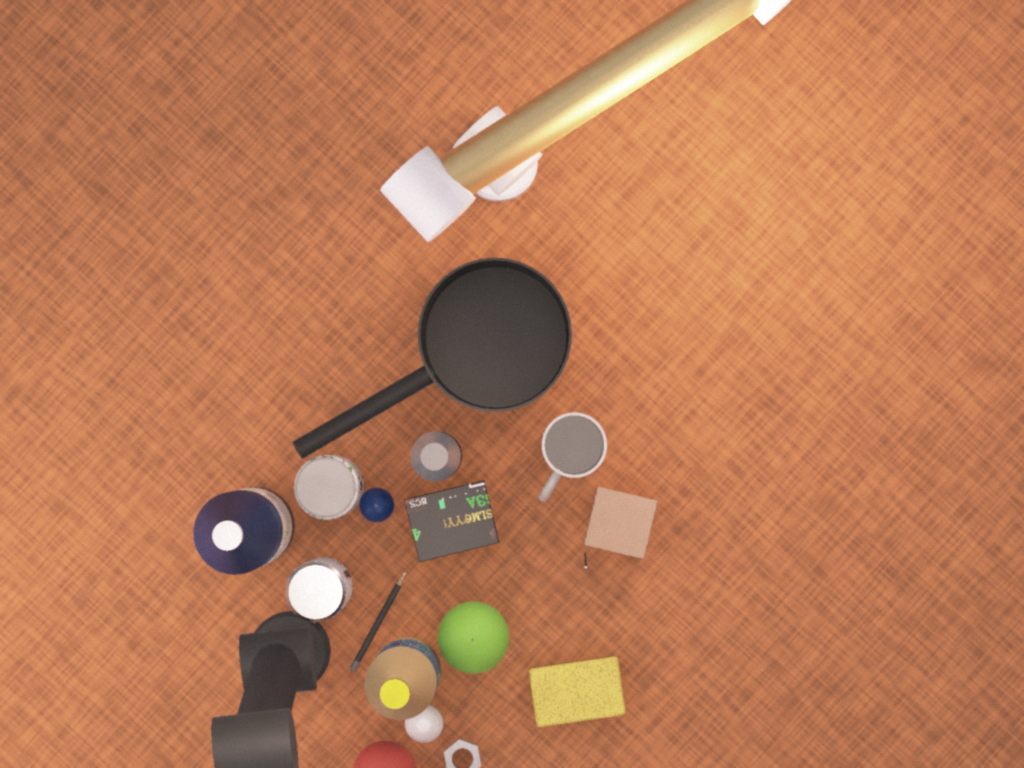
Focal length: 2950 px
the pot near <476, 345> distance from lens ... 3.33 meters
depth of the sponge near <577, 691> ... 3.30 meters
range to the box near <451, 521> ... 3.31 meters
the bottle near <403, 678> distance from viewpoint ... 3.07 meters
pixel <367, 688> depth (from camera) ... 3.14 meters
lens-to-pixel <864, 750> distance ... 3.33 meters
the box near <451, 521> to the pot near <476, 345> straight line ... 0.20 meters
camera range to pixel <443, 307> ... 3.33 meters
